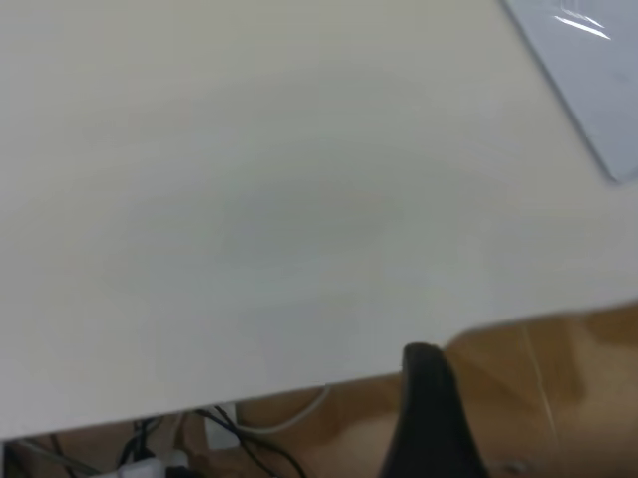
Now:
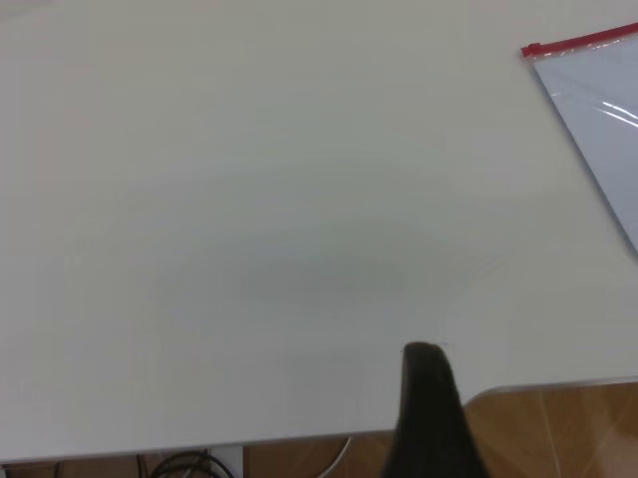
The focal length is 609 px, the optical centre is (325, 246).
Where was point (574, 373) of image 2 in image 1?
[554, 301]
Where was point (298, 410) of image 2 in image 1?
[280, 371]
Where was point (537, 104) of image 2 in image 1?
[497, 19]
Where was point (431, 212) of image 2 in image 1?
[396, 150]
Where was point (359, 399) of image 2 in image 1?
[341, 352]
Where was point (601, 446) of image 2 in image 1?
[580, 348]
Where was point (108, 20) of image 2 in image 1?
out of view
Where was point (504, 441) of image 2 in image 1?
[487, 355]
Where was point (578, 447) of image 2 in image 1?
[558, 352]
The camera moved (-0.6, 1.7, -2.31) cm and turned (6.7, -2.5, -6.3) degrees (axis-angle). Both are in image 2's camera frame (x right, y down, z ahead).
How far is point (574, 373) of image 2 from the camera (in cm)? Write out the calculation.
Same point in image 1: (554, 301)
Lens distortion: small
With the camera's turn undone = (554, 301) rotated by (-6.7, 2.5, 6.3) degrees = (578, 403)
Parallax in y = 403 - 373 = 30 px
Pixels from centre = 403 - 246 = 157 px
Depth = (focal length * move down - pixels from centre * move ahead) / parallax = (609 * 1.7 - 157 * (-2.31)) / 30 = (1035.3 - (-362.67)) / 30 = 1397.97 / 30 = 46.6 cm
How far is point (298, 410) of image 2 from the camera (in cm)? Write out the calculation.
Same point in image 1: (280, 371)
Lens distortion: small
With the camera's turn undone = (280, 371) rotated by (-6.7, 2.5, 6.3) degrees = (288, 442)
Parallax in y = 442 - 410 = 32 px
Pixels from centre = 442 - 246 = 196 px
Depth = (focal length * move down - pixels from centre * move ahead) / parallax = (609 * 1.7 - 196 * (-2.31)) / 32 = (1035.3 - (-452.76)) / 32 = 1488.06 / 32 = 46.5 cm
